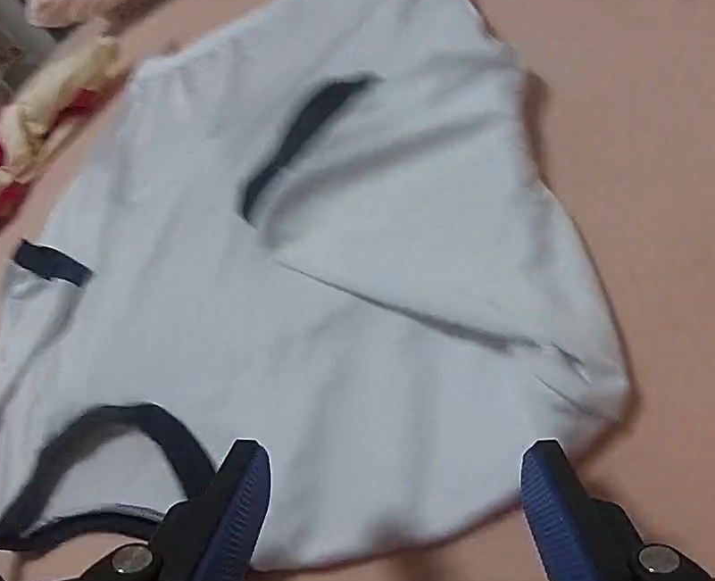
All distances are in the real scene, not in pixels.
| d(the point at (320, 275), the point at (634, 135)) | 12.0 centimetres |
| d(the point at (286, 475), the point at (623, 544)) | 10.1 centimetres |
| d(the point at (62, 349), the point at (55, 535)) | 9.1 centimetres |
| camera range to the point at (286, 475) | 15.2 centimetres |
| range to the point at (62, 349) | 23.8 centimetres |
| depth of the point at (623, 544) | 7.4 centimetres |
